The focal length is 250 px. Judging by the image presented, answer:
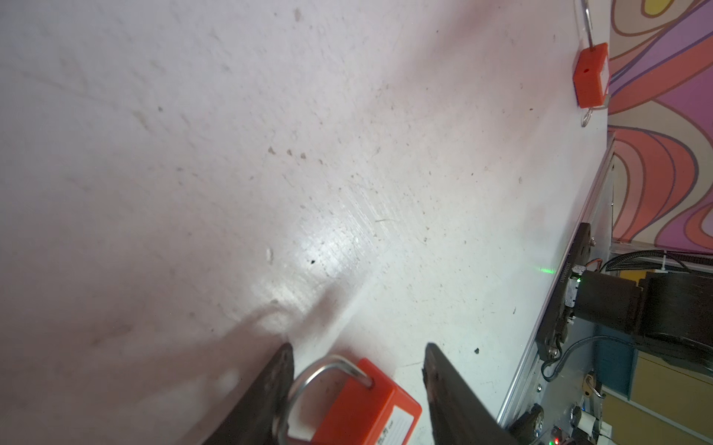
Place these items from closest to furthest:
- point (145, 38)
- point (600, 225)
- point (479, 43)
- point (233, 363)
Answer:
point (145, 38)
point (233, 363)
point (479, 43)
point (600, 225)

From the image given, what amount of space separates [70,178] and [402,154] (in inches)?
4.34

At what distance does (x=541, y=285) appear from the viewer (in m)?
0.293

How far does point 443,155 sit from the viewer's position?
14.2 centimetres

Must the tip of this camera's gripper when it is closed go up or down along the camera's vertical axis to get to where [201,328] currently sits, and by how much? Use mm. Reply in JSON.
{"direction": "up", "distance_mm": 19}

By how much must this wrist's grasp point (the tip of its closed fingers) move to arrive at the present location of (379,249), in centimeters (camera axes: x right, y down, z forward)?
(1.1, -3.7, 2.6)

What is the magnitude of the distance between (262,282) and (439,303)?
0.117m

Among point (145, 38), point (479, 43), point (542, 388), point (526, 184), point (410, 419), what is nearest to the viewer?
point (145, 38)

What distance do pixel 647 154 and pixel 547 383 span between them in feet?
1.393

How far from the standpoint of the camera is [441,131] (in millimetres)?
138

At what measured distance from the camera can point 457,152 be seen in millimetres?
151

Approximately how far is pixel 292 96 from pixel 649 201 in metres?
0.729

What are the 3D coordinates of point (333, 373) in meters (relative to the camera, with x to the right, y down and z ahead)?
(-0.012, 0.066, 0.113)

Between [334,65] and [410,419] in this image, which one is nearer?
[334,65]

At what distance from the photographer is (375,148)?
0.361 feet

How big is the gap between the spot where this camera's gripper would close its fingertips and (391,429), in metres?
0.037

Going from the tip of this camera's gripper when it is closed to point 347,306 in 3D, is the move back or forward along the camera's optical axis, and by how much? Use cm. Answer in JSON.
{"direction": "forward", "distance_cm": 1.9}

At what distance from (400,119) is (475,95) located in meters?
0.070

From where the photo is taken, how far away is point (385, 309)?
5.08 inches

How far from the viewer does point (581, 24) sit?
26.2 centimetres

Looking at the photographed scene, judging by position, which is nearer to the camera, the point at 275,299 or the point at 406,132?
the point at 275,299

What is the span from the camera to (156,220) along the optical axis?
0.220 ft

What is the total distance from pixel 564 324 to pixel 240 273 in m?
0.400

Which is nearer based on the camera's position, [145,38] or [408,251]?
[145,38]

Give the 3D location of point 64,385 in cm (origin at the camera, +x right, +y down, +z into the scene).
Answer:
(-7.2, 3.8, 6.1)

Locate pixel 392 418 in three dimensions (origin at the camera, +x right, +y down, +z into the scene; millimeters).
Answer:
(14, 79, 105)

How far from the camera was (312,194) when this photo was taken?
0.310 feet
